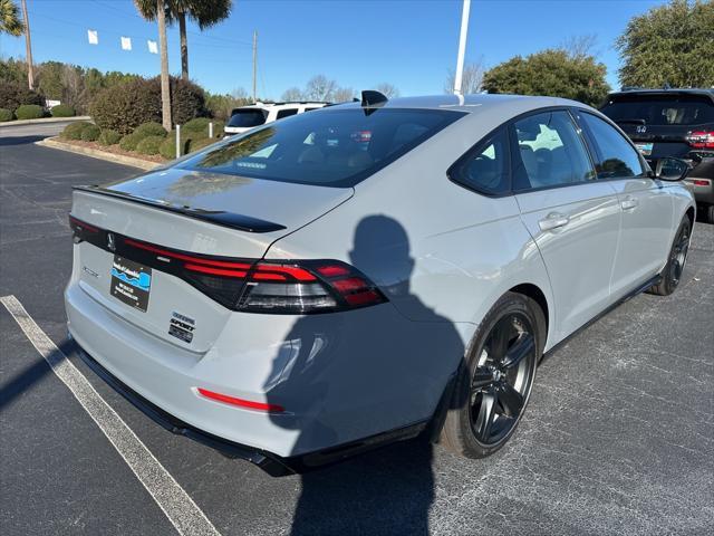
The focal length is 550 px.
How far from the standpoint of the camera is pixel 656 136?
7.35 meters

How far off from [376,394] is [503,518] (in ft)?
2.67

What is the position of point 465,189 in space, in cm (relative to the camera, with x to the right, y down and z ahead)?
(45, -33, 231)

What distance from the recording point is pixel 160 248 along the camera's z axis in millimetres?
2010

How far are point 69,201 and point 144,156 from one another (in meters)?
7.75

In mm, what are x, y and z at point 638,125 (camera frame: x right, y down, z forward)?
(3825, -1931, 7527)

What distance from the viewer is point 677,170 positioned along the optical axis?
415 cm

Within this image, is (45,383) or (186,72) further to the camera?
(186,72)

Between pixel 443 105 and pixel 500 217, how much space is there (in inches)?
32.2

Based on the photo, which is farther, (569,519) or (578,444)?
(578,444)

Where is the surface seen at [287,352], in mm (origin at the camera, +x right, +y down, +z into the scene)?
(-221, 267, 1759)

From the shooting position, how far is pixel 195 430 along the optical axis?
1.99m

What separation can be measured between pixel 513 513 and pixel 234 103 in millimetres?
37921

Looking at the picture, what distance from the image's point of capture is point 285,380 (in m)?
1.77

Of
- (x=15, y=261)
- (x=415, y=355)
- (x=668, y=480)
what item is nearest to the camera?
(x=415, y=355)

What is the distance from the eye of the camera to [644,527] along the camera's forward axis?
7.14 feet

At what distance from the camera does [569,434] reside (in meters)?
2.81

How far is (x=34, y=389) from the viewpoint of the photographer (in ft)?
10.5

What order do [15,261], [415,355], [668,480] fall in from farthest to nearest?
[15,261], [668,480], [415,355]

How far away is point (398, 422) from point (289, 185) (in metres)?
1.01

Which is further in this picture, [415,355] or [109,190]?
[109,190]

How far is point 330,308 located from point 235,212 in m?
0.52

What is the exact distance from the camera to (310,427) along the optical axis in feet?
5.99
